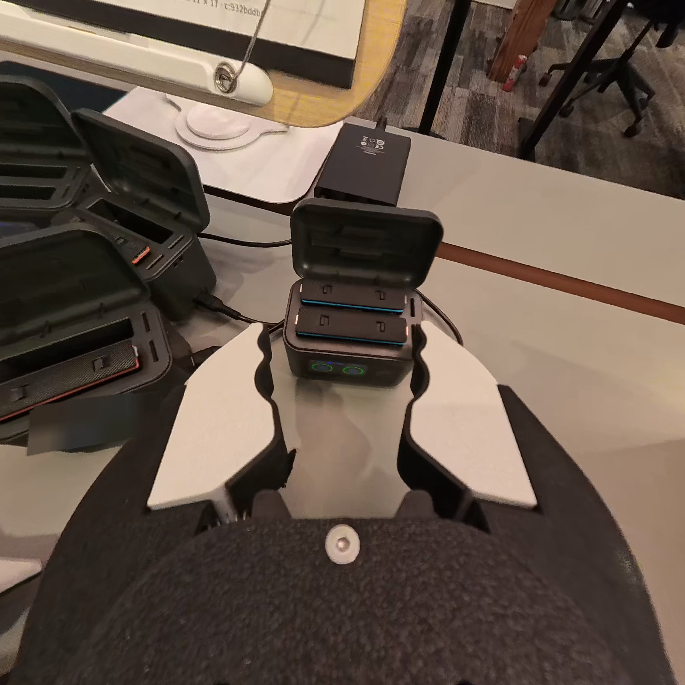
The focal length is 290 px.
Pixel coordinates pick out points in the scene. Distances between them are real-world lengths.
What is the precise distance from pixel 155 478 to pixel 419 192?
1.003 feet

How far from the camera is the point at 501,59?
175.6cm

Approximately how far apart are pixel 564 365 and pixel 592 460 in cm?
6.5

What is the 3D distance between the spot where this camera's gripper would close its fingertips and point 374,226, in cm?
5.3

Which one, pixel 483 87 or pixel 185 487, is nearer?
pixel 185 487

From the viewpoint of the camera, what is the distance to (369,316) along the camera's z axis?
151 mm

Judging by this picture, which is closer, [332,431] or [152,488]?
[152,488]

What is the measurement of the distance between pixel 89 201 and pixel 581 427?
0.346m

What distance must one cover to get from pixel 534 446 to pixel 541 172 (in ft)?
1.197

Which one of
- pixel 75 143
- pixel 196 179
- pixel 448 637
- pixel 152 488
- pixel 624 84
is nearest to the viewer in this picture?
pixel 448 637

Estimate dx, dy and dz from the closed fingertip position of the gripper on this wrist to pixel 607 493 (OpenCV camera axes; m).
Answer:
(0.160, 0.100, 0.030)

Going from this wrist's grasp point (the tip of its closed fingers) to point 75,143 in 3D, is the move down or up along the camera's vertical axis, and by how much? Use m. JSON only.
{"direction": "up", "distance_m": 0.123}

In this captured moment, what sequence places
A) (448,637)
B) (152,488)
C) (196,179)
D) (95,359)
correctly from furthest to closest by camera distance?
(196,179), (95,359), (152,488), (448,637)

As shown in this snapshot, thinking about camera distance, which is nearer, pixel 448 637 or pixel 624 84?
pixel 448 637

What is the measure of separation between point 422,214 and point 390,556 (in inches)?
5.32

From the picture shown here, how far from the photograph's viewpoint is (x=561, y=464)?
0.219 feet

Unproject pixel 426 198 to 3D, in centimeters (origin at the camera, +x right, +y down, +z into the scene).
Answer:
(8.2, -14.0, 28.0)

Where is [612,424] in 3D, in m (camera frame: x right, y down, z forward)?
(0.182, 0.055, 0.194)

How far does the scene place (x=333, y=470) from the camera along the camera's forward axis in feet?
0.551

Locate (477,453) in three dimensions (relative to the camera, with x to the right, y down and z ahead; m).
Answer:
(0.032, 0.027, 0.069)

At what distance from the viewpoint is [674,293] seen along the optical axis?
251 millimetres

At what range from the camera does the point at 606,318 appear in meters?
0.233

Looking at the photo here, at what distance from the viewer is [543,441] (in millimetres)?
72

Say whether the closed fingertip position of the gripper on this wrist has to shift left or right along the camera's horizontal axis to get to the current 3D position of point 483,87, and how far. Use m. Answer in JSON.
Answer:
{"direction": "right", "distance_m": 0.890}

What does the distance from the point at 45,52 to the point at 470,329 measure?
0.317 metres

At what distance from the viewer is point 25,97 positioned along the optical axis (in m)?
0.163

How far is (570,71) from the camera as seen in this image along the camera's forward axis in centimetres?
119.9
